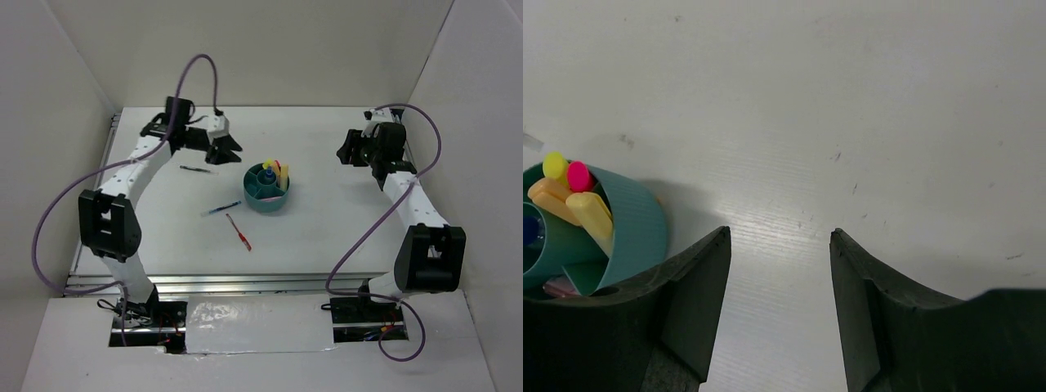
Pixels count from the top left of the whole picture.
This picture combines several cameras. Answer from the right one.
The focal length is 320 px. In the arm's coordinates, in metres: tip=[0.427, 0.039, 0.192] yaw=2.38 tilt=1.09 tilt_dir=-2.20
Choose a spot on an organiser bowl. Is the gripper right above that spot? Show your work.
Organiser bowl: at (638, 237)
Going straight down, the gripper lands at: (830, 248)
Gap right in the image ≈ -0.168 m
Gap up in the image ≈ 0.008 m
Image right, in the arm's axes = (cos(yaw), sin(yaw)) = (cos(2.38), sin(2.38)) = (-0.724, 0.690)
Image up, in the arm's axes = (-sin(yaw), cos(yaw)) = (-0.690, -0.724)
Move = gap right · image right + gap up · image up = -0.168 · (-0.724, 0.690) + 0.008 · (-0.690, -0.724) = (0.116, -0.122) m
Goal = tip + move = (0.427, 0.039) + (0.116, -0.122) = (0.543, -0.083) m
Length of the move = √(0.116² + (-0.122)²) = 0.168 m
Lined up (within 0.02 m)? 0.168 ≥ 0.02, so no
